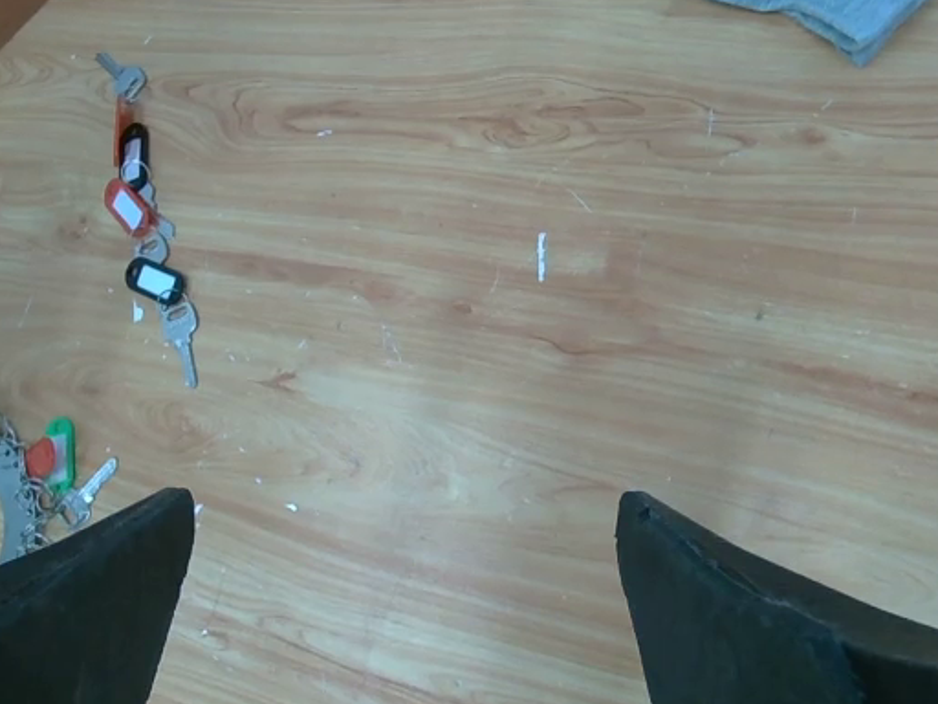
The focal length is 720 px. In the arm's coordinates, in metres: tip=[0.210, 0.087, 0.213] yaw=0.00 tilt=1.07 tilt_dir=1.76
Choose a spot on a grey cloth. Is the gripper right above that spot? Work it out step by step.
Grey cloth: at (854, 15)
Going straight down, the gripper lands at: (553, 526)
Error right in the image ~ 0.143 m
Error up in the image ~ 0.225 m
Image right, in the arm's axes = (cos(yaw), sin(yaw)) = (cos(0.00), sin(0.00)) = (1.000, 0.000)
Image up, in the arm's axes = (-sin(yaw), cos(yaw)) = (0.000, 1.000)
Move = error right * image right + error up * image up = 0.143 * (1.000, 0.000) + 0.225 * (0.000, 1.000) = (0.143, 0.225) m
Goal = tip + move = (0.210, 0.087) + (0.143, 0.225) = (0.353, 0.312) m
Length of the move = sqrt(0.143**2 + 0.225**2) = 0.267 m
Lined up (within 0.02 m)? 0.267 >= 0.02, so no
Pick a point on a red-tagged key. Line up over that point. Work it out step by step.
Red-tagged key: at (130, 209)
Going straight down, the gripper lands at: (553, 526)
Error right in the image ~ -0.263 m
Error up in the image ~ 0.199 m
Image right, in the arm's axes = (cos(yaw), sin(yaw)) = (cos(0.00), sin(0.00)) = (1.000, 0.000)
Image up, in the arm's axes = (-sin(yaw), cos(yaw)) = (0.000, 1.000)
Move = error right * image right + error up * image up = -0.263 * (1.000, 0.000) + 0.199 * (0.000, 1.000) = (-0.263, 0.199) m
Goal = tip + move = (0.210, 0.087) + (-0.263, 0.199) = (-0.053, 0.286) m
Length of the move = sqrt((-0.263)**2 + 0.199**2) = 0.330 m
Already lined up (within 0.02 m)? 0.330 >= 0.02, so no
